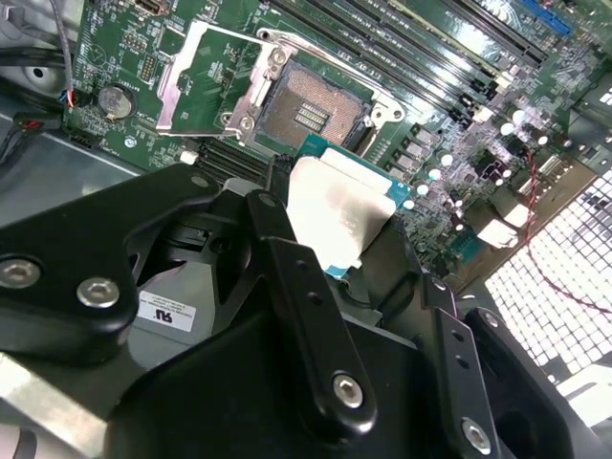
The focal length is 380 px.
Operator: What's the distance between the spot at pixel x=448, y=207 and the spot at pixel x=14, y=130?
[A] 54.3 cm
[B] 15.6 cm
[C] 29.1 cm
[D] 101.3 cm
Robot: C
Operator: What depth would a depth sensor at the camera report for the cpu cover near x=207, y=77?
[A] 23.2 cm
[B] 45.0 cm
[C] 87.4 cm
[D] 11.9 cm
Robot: A
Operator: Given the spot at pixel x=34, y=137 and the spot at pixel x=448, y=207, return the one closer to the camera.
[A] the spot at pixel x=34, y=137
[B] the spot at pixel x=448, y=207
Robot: A
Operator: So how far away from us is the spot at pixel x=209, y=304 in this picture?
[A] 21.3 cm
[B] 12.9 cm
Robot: A
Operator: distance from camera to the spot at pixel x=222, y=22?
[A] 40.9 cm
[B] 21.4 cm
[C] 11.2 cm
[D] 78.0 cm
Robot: B
